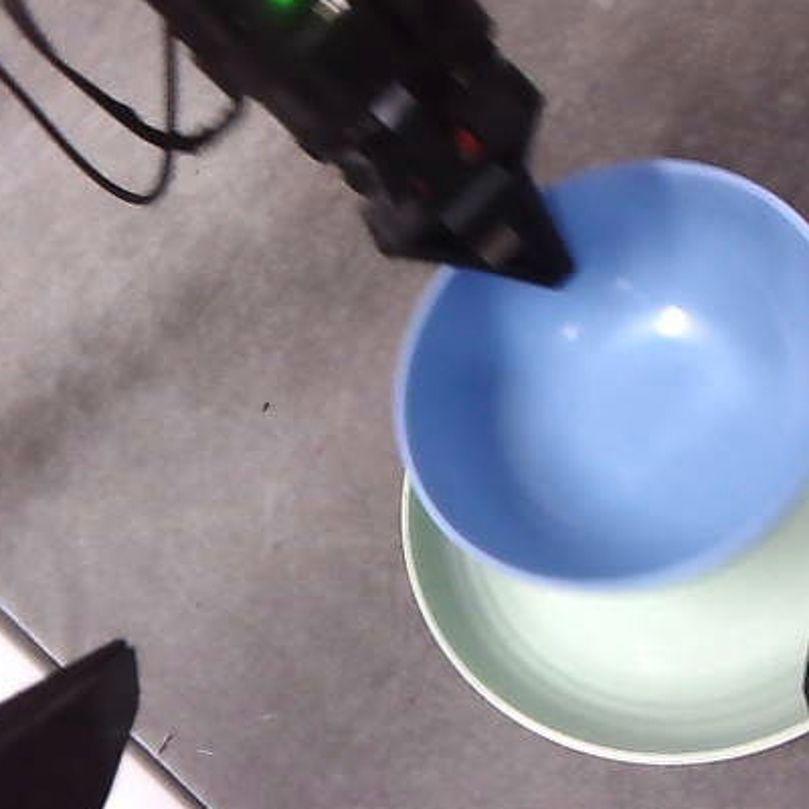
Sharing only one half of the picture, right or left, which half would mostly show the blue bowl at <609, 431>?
right
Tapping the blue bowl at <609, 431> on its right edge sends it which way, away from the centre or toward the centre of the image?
toward the centre
